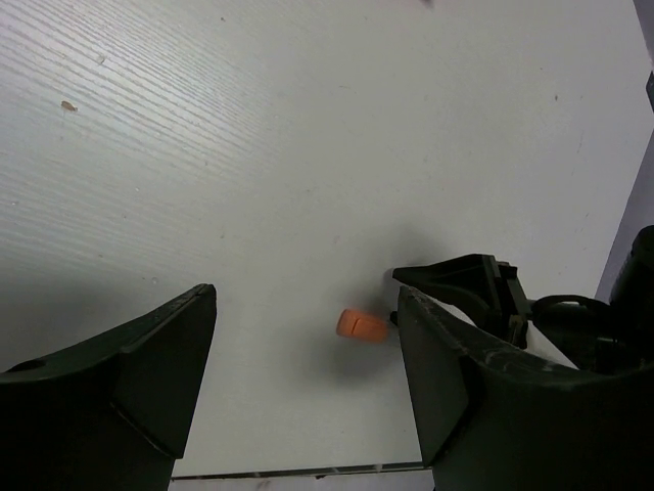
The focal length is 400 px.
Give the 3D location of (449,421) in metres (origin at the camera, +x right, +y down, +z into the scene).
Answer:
(0.029, 0.038, 0.088)

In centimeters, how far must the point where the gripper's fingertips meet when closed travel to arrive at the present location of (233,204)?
13.6

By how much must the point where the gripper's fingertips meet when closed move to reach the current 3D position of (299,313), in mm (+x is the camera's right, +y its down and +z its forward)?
(-10, 34, 170)

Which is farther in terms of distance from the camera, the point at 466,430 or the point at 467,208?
the point at 467,208

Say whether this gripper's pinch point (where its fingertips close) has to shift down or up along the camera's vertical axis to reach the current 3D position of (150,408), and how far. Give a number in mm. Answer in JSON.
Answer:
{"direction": "down", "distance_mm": 21}

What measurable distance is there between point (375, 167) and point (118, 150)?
0.197m

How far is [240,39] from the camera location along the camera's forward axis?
24.6 centimetres

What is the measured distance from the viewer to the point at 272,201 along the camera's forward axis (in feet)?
0.932

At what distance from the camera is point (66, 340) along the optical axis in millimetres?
222

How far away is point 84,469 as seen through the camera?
0.072 metres

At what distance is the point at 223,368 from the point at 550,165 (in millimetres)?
484

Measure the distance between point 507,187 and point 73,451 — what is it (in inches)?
19.42

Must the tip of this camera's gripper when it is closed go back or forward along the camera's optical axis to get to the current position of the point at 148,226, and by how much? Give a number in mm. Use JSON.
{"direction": "forward", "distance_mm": 88}

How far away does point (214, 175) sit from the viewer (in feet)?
0.834

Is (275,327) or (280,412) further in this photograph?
(280,412)

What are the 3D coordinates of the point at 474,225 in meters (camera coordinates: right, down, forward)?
(0.172, -0.026, 0.444)

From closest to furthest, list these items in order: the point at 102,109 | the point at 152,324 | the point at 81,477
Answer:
the point at 81,477 → the point at 152,324 → the point at 102,109

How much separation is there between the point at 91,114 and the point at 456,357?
0.215m

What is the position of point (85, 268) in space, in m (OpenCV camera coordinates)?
(-0.130, 0.011, 0.221)

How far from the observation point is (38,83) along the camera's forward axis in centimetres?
19.2

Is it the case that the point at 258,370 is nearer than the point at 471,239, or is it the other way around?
the point at 258,370

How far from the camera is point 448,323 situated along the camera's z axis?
103 millimetres

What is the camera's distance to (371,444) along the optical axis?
414mm

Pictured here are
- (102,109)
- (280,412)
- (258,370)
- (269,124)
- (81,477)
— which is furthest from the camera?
(280,412)

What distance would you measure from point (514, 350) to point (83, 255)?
8.59 inches

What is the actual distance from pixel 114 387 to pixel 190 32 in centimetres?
21.6

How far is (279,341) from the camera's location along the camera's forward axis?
313 millimetres
